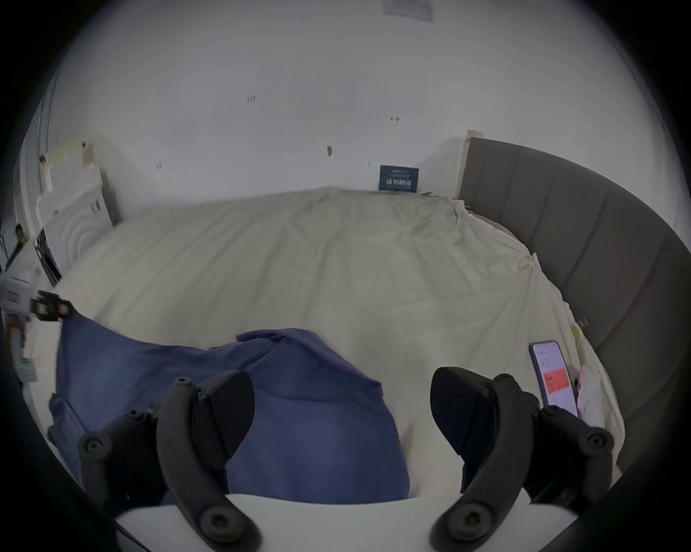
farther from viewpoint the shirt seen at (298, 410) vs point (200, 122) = point (200, 122)
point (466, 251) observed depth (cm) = 42.2
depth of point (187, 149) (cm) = 68.9
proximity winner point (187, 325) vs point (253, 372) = point (253, 372)
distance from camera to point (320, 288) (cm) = 33.7
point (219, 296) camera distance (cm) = 31.8
